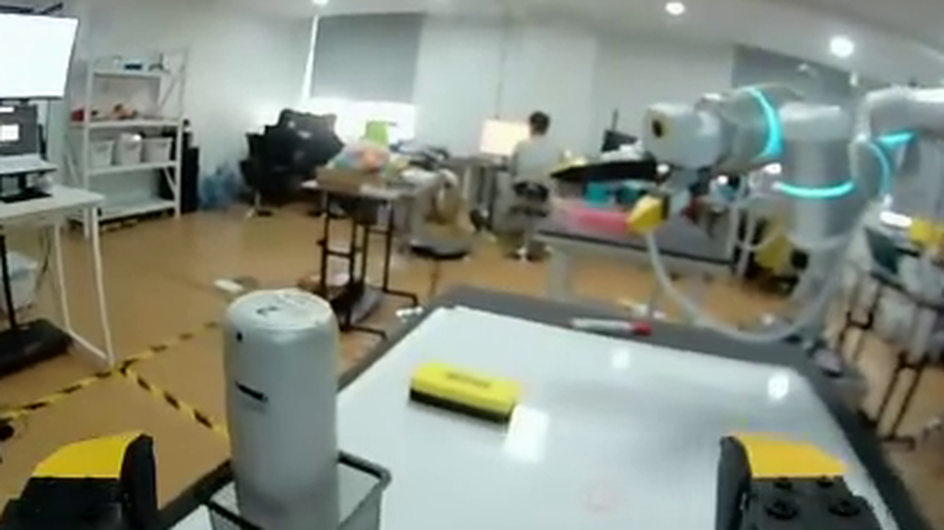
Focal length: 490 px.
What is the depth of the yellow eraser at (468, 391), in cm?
49.5
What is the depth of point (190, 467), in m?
1.260
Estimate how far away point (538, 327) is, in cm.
72.1
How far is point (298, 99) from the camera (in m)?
5.866
